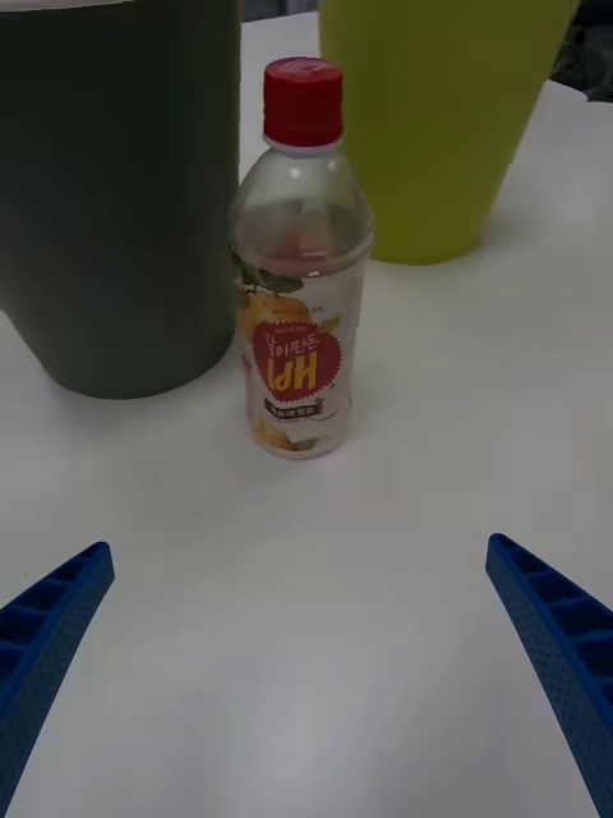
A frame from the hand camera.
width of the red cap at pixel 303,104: 3.0 cm
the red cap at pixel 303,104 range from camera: 18.3 cm
